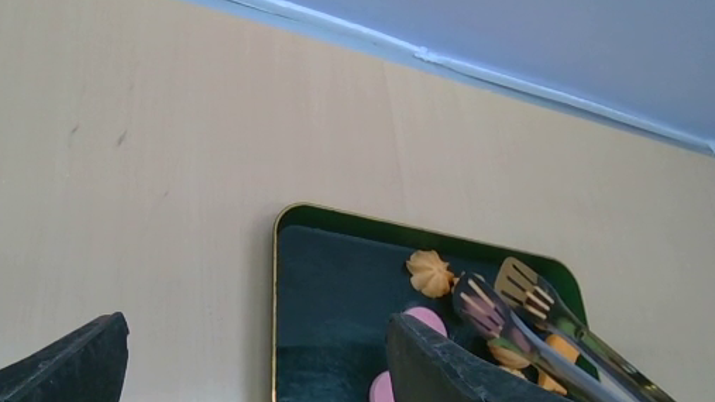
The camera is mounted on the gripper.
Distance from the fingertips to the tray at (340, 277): 29 cm.
